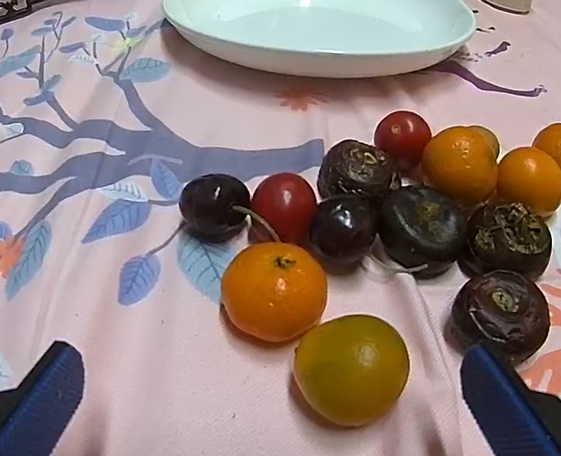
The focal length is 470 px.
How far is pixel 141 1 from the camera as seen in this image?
0.426 meters

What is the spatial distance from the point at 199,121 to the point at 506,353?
204 millimetres

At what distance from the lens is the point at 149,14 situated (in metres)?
0.400

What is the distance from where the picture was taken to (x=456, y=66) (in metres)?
0.332

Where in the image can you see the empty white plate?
(453, 26)

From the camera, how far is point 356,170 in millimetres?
209

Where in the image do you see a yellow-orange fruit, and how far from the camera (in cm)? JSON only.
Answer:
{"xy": [350, 369], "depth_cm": 13.1}

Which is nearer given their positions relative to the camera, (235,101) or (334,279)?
(334,279)

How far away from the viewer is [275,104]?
281mm

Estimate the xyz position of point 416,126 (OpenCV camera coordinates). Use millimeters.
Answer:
(68, -51, 224)

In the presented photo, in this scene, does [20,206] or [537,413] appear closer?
[537,413]

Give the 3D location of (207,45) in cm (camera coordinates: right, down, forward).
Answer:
(-4.7, -11.9, 28.4)

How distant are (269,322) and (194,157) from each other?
11.8 centimetres

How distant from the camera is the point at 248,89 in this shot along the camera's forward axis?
11.54 inches

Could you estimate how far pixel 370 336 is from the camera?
5.34 inches

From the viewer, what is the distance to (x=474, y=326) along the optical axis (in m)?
0.156

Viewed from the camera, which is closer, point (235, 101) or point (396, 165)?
point (396, 165)

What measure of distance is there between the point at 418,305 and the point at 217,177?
3.88 inches

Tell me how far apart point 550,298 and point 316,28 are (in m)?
0.281
